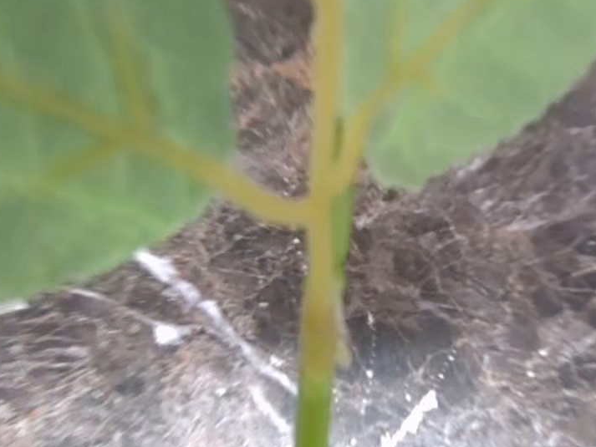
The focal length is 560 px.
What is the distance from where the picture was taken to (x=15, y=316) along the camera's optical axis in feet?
0.587

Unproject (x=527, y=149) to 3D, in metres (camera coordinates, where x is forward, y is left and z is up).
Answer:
(0.167, -0.066, 0.019)

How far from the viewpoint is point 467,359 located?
16.8 centimetres

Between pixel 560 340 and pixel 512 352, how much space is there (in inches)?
0.55

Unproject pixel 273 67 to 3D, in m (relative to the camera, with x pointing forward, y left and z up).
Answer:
(0.172, 0.007, 0.042)

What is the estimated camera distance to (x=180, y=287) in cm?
17.4

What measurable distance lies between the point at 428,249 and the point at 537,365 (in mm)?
46

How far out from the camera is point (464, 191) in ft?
0.551

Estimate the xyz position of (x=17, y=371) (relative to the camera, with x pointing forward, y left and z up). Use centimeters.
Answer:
(17.9, 9.2, -4.6)

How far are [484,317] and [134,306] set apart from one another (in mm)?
108

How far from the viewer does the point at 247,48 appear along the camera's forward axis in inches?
6.81

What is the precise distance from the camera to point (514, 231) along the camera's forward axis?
0.167 metres

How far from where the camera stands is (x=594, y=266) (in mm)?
165

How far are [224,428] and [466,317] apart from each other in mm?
82

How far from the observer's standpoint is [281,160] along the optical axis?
172 mm

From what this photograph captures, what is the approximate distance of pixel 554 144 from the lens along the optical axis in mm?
166

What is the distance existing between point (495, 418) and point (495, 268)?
1.68 inches
